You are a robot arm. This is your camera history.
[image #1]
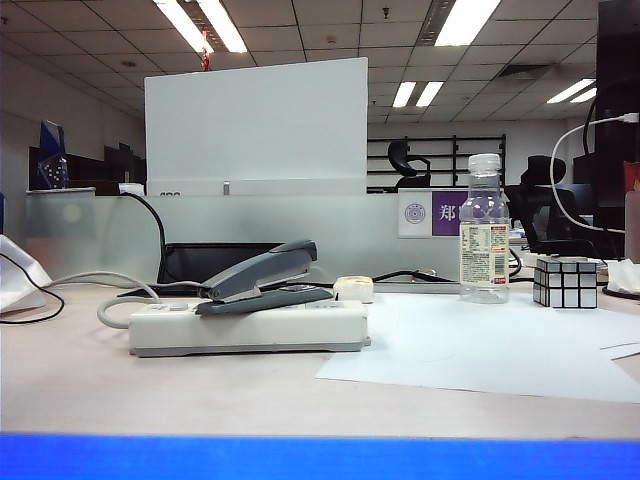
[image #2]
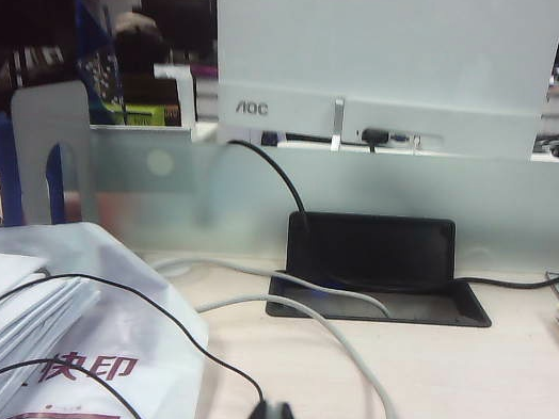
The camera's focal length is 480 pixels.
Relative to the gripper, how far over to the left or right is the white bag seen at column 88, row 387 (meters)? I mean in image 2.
left: 0.177 m
